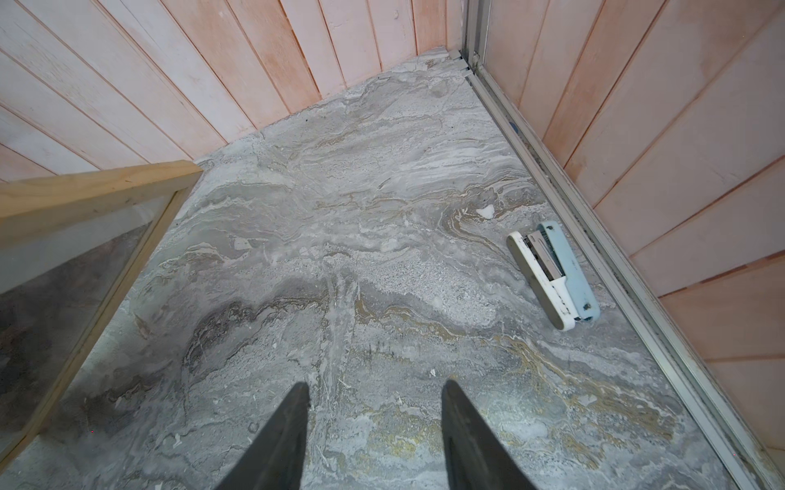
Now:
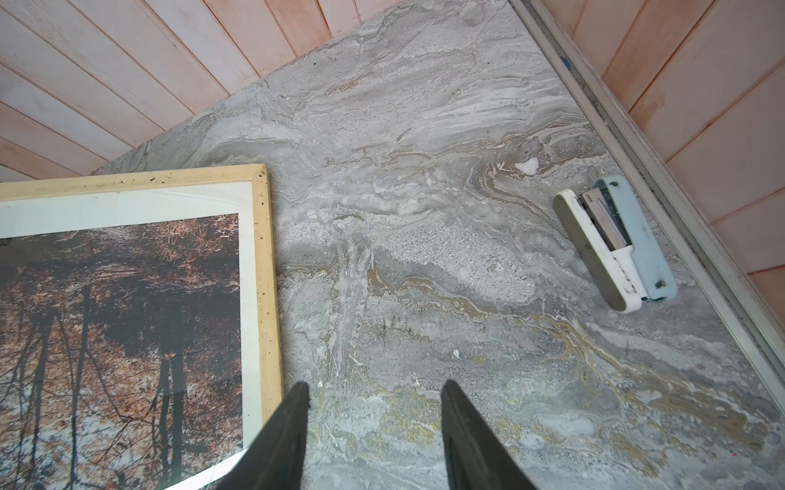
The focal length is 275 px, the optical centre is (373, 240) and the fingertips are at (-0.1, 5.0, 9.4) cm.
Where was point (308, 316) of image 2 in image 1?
[301, 344]
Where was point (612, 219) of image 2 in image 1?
[550, 255]
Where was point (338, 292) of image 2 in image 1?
[328, 322]
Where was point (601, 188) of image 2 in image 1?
[541, 230]
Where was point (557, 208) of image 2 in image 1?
[510, 246]
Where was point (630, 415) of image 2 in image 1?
[574, 417]
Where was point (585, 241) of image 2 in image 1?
[531, 273]
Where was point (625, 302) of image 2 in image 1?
[562, 322]
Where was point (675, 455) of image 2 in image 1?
[610, 449]
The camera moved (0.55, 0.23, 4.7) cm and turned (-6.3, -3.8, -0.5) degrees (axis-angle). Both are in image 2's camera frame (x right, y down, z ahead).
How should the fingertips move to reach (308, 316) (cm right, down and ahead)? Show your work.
In image 1: (301, 344)
Lens distortion: small, but non-square pixels can throw off triangulation
Estimated depth ≈ 31.3 cm
Right of the camera ≈ -7.4 cm
Down from the camera ≈ 8.1 cm
Offset = (right, down, depth) - fingertips = (-7.4, 8.1, 31.3) - (-0.1, 5.0, 9.4) = (-7.3, 3.1, 21.9) cm
Is that point where the fingertips would close? no
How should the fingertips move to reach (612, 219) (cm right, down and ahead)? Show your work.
In image 1: (550, 255)
Lens distortion: small
Corrected for the turn = (550, 255) rotated by (6.3, 3.8, 0.5) degrees = (577, 226)
Parallax in x = 577 - 612 = -35 px
Pixels from centre = 577 - 373 = 204 px
Depth = (focal length * move right - pixels from centre * move ahead) / parallax = (275 * 0.55 - 204 * 4.7) / (-35) = (151.25 - 958.8) / (-35) = -807.55 / (-35) = 23.1 cm
Right of the camera = (x - centre x) * depth / focal length = (612 - 373) * 23.1 / 275 = 20.1 cm
Down from the camera = (y - centre y) * depth / focal length = (219 - 240) * 23.1 / 275 = -1.8 cm
Offset = (right, down, depth) - fingertips = (20.1, -1.8, 23.1) - (-0.1, 5.0, 9.4) = (20.2, -6.8, 13.7) cm
Is that point where the fingertips would close? no
